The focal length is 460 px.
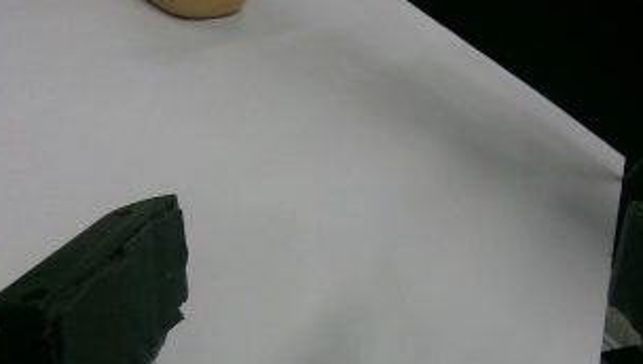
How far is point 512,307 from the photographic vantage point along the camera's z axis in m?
0.237

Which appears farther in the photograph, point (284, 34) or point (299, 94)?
point (284, 34)

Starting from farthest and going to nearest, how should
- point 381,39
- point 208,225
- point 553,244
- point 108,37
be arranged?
1. point 381,39
2. point 553,244
3. point 108,37
4. point 208,225

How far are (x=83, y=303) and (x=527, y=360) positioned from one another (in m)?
0.213

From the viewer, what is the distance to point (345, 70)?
0.352 m

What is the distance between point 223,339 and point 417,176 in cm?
16.8

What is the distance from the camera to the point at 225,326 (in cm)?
16.9

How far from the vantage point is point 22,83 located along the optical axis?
0.217 m

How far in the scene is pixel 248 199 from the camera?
220 mm

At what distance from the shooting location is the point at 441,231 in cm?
25.9

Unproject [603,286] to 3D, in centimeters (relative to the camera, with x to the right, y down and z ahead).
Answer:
(18.5, 6.9, 28.4)

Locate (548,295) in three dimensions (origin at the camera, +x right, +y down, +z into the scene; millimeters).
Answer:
(133, 66, 255)

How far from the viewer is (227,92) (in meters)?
0.274

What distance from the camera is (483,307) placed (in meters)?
0.228

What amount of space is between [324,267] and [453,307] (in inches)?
2.72

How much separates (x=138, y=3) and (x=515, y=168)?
0.292m

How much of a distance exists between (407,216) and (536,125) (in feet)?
0.817

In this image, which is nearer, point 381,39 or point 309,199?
point 309,199

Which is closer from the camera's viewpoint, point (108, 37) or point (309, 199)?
point (309, 199)

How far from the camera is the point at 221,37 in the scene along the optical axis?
1.039 ft

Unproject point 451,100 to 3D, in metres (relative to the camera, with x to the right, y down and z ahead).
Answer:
(0.113, -0.070, 0.392)

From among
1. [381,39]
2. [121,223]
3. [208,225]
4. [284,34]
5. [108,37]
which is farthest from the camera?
[381,39]

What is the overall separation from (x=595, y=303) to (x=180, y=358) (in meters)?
0.244
